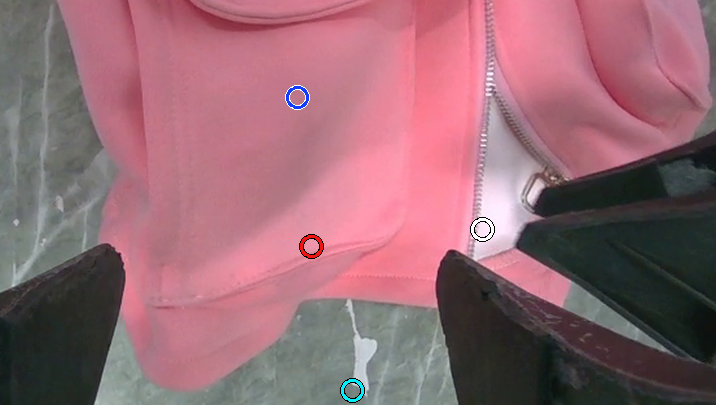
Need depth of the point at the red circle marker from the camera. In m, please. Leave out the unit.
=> 0.248
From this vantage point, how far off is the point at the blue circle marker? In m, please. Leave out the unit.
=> 0.224
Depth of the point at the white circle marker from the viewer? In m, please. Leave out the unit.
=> 0.313
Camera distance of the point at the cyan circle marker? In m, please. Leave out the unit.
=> 0.325
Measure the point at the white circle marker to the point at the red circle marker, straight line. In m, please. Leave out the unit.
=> 0.109
